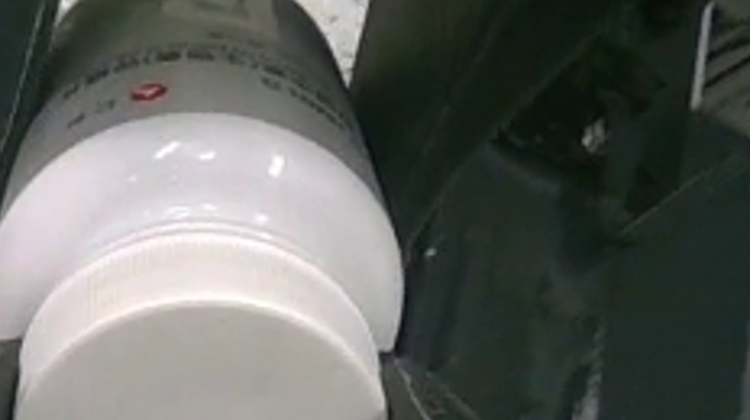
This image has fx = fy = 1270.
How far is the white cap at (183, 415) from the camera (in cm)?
12.8
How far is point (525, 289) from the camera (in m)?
0.395
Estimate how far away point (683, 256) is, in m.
0.418
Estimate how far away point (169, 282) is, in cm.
12.4
